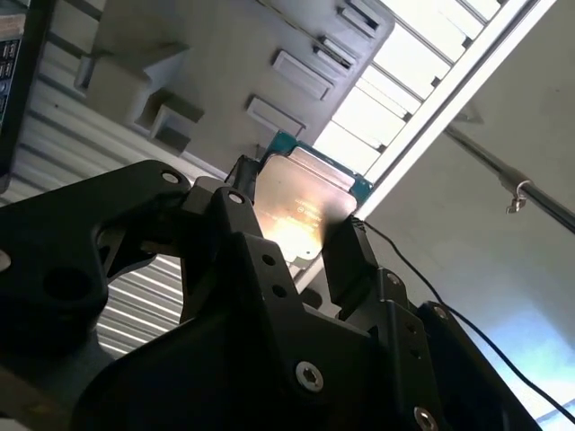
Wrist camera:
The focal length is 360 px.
How far from the camera would you say the cpu at [301, 202] is?
A) 0.080 metres
B) 0.143 metres
C) 0.044 metres
D) 0.025 metres
B
Depth reading at the spot at pixel [472, 250]?
A) 2.838 metres
B) 1.493 metres
B
Which is at less depth: the spot at pixel [524, 360] or the spot at pixel [14, 146]?
A) the spot at pixel [524, 360]
B) the spot at pixel [14, 146]
B
closer one? the spot at pixel [499, 30] / the spot at pixel [429, 224]
A) the spot at pixel [429, 224]
B) the spot at pixel [499, 30]
B
Does the spot at pixel [286, 340] fall at a range of less than 0.04 metres from the camera?
A) Yes
B) No
B
Give the 3D distance separating the cpu at [301, 202] and the spot at pixel [472, 250].
A) 1.566 metres
B) 1.047 metres
C) 0.700 metres
A
Distance from the spot at pixel [429, 224] to the spot at pixel [524, 360]?
A) 0.517 metres
B) 1.137 metres
B
